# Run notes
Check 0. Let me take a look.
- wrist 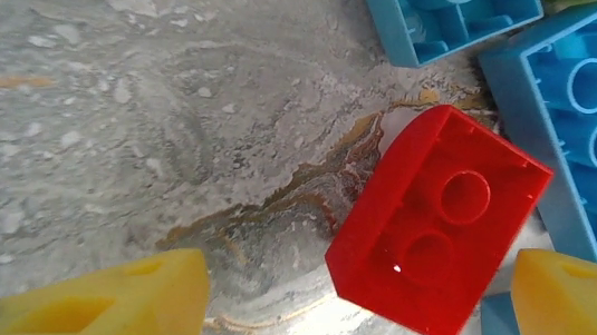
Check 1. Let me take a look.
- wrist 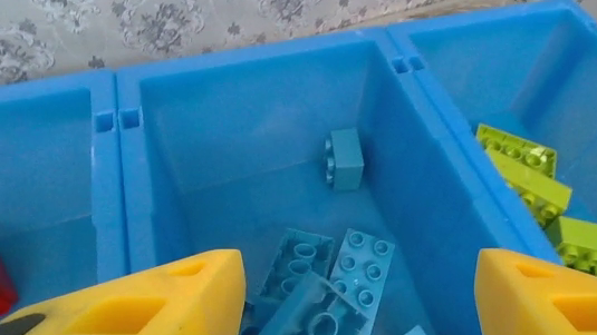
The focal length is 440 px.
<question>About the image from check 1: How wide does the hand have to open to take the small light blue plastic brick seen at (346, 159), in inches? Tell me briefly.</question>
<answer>Just about 1.0 inches.</answer>
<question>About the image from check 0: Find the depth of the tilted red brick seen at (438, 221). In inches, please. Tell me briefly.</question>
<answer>Approximately 3.9 inches.</answer>
